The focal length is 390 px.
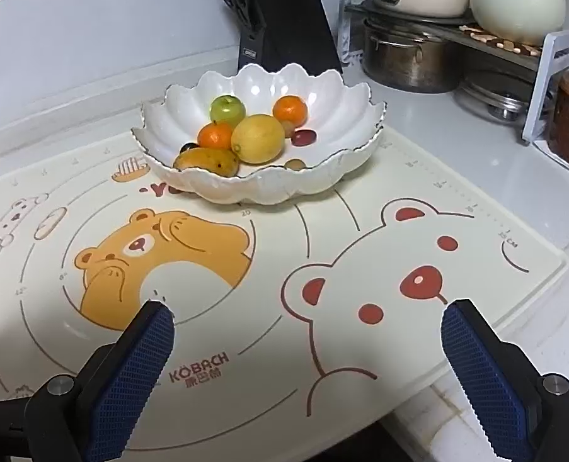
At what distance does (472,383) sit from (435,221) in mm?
305

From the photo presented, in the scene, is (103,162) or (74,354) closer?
(74,354)

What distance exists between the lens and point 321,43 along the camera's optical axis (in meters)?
0.59

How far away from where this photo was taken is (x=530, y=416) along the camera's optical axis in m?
0.06

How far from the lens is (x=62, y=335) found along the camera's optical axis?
281 millimetres

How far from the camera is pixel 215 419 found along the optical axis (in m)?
0.23

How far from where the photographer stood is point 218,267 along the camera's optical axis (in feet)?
1.11

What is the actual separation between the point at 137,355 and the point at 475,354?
0.09 meters

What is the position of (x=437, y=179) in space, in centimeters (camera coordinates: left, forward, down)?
(-17.7, 42.4, -5.9)

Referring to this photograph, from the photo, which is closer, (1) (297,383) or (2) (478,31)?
(1) (297,383)

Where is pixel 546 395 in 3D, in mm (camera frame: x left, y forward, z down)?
(-57, 66, 38)

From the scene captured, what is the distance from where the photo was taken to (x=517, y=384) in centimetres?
7.0

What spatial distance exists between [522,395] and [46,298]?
0.36m

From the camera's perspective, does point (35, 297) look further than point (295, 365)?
Yes

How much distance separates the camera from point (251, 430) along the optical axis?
22.9 centimetres

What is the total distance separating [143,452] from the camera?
0.21 meters

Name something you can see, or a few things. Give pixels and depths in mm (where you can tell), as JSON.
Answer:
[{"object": "white scalloped bowl", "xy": [339, 142]}, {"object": "mango", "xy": [207, 161]}, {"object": "green apple", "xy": [227, 109], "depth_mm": 471}, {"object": "yellow lemon", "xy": [259, 138], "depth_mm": 404}]

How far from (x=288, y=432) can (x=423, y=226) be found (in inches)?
9.26
